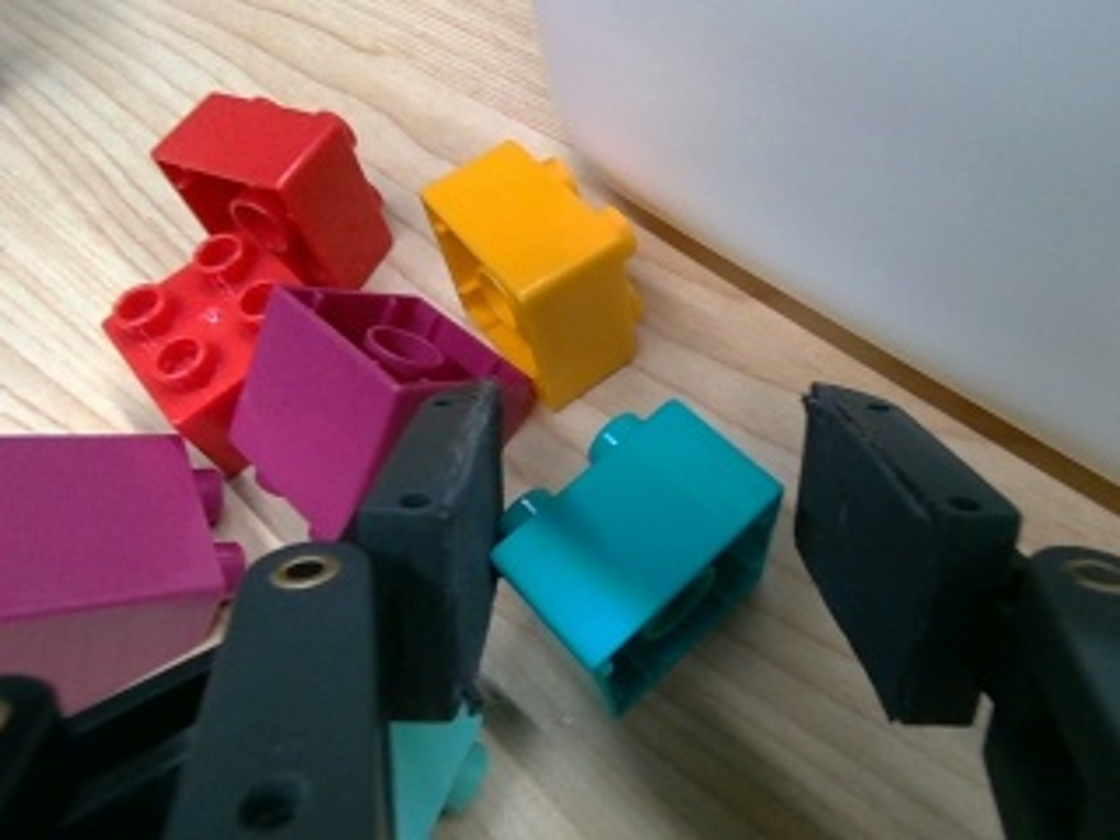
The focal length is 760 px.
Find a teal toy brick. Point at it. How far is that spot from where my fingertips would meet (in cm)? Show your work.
Where the fingertips would meet: at (649, 463), depth ≈ 11.2 cm
Teal toy brick: at (631, 551), depth ≈ 8.2 cm
Forward = object depth - fingertip depth = 8.2 - 11.2 = -3.0 cm
Right of the fingertips ≈ -0.4 cm
Down from the fingertips ≈ 0.8 cm
Total distance = √(forward² + right² + down²) = √((-3.0)² + (-0.4)² + 0.8²) = 3.1 cm
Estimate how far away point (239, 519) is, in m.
0.132
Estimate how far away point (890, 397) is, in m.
0.130
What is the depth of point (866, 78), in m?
0.087
